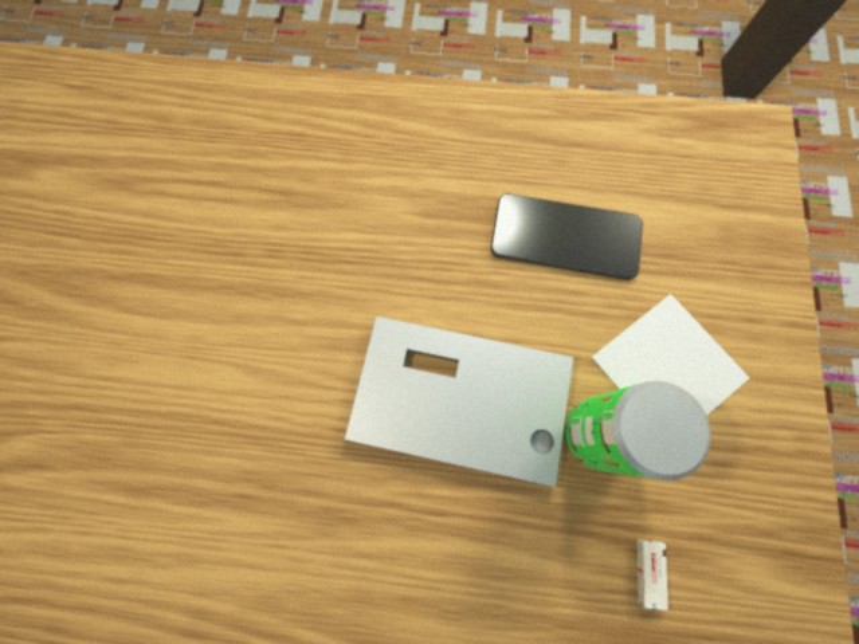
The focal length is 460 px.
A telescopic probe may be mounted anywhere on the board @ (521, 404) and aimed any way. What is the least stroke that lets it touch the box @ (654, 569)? 3.3 inches
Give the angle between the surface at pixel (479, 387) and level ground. 0°
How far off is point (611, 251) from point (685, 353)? 4.8 inches
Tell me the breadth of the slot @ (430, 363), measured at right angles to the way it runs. 0.7 inches
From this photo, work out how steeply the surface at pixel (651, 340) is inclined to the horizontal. 0°
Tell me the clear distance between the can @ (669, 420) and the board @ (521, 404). 0.2 inches
